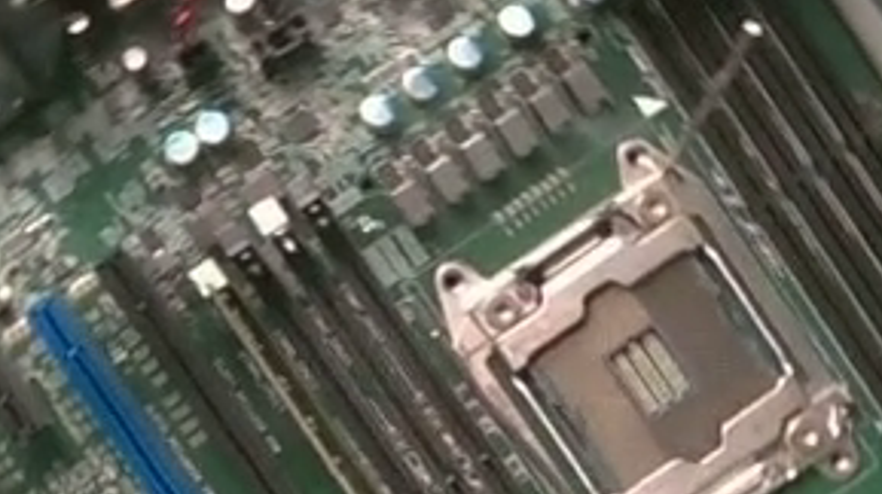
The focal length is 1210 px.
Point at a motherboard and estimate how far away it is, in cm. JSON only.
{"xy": [468, 282], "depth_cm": 30.6}
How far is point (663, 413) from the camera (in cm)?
30.8
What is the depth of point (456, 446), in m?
0.31
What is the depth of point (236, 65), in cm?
30.5
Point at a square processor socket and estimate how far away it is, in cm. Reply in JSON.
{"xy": [636, 346], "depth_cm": 30.8}
